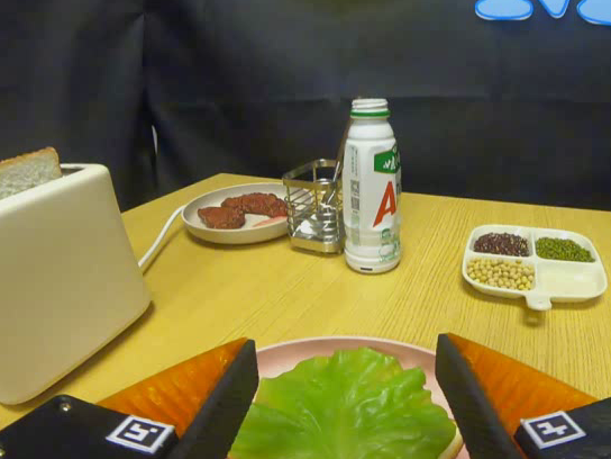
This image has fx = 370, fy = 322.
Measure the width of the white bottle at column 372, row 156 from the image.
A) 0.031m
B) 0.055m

B

